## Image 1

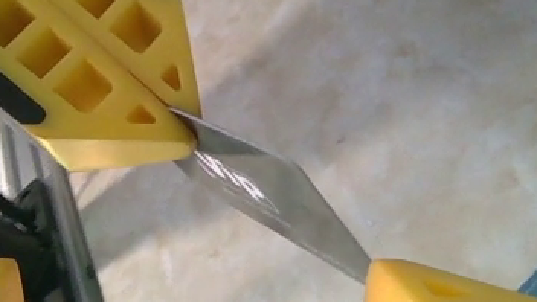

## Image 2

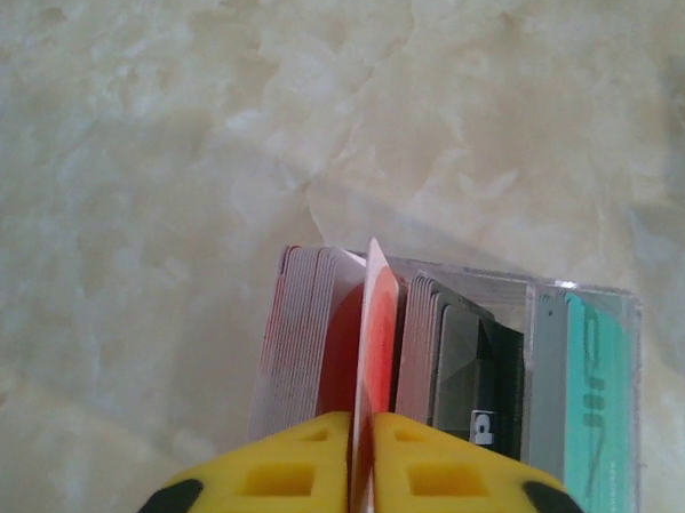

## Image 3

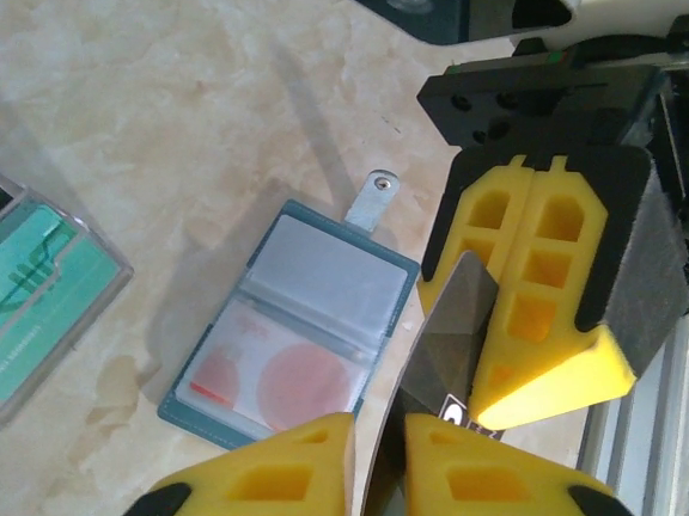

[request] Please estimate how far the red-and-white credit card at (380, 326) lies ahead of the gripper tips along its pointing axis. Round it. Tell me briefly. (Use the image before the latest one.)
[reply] Around 2 centimeters forward.
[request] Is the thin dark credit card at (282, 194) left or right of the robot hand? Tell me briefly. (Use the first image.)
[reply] Looks like right.
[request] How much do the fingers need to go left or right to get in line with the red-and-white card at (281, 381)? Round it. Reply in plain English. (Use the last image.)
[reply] 6 centimeters to the left to line up with the red-and-white card at (281, 381).
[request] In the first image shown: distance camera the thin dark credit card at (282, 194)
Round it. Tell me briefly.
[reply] 14 centimeters from the camera.
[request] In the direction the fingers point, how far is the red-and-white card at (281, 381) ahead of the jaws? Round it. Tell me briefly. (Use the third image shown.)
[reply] 15 centimeters ahead.
